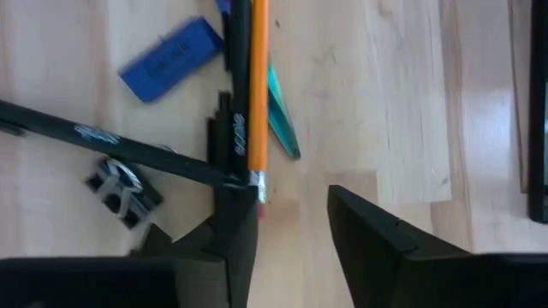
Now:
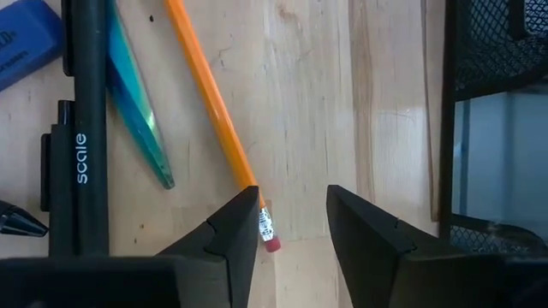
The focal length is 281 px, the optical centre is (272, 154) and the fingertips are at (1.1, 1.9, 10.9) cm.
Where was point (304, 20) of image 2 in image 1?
[399, 15]
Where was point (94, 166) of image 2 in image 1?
[247, 140]
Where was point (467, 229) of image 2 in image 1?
out of view
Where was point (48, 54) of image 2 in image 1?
[209, 55]
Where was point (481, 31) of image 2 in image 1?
out of view
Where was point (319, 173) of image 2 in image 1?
[416, 148]
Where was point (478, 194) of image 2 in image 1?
out of view
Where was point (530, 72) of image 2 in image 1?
out of view
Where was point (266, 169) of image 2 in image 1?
[371, 145]
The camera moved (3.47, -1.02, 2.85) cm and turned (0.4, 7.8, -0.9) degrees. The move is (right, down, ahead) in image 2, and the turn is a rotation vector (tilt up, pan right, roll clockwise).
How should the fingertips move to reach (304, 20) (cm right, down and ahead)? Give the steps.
In image 1: (399, 15)
Lens distortion: small
With the camera's turn undone = (399, 15) rotated by (-0.4, -7.8, 0.9) degrees = (357, 26)
Parallax in x = 357 − 304 = 53 px
Pixels from centre = 357 − 272 = 85 px
Depth = (focal length × move right − pixels from centre × move ahead) / parallax = (281 × 3.47 − 85 × 2.85) / 53 = (975.07 − 242.25) / 53 = 732.82 / 53 = 13.8 cm
Right of the camera = (x − centre x) × depth / focal length = (304 − 272) × 13.8 / 281 = 1.6 cm
Down from the camera = (y − centre y) × depth / focal length = (20 − 154) × 13.8 / 281 = -6.6 cm
Offset = (right, down, depth) − fingertips = (1.6, -6.6, 13.8) − (1.1, 1.9, 10.9) = (0.5, -8.5, 2.9) cm
Would closing now pinch that exact spot? no
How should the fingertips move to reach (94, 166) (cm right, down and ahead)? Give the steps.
In image 1: (247, 140)
Lens distortion: small
With the camera's turn undone = (247, 140) rotated by (-0.4, -7.8, 0.9) degrees = (208, 141)
Parallax in x = 208 − 94 = 114 px
Pixels from centre = 208 − 272 = -64 px
Depth = (focal length × move right − pixels from centre × move ahead) / parallax = (281 × 3.47 − (-64) × 2.85) / 114 = (975.07 − (-182.4)) / 114 = 1157.47 / 114 = 10.2 cm
Right of the camera = (x − centre x) × depth / focal length = (94 − 272) × 10.2 / 281 = -6.5 cm
Down from the camera = (y − centre y) × depth / focal length = (166 − 154) × 10.2 / 281 = 0.4 cm
Offset = (right, down, depth) − fingertips = (-6.5, 0.4, 10.2) − (1.1, 1.9, 10.9) = (-7.6, -1.5, -0.7) cm
Would closing now pinch that exact spot? no
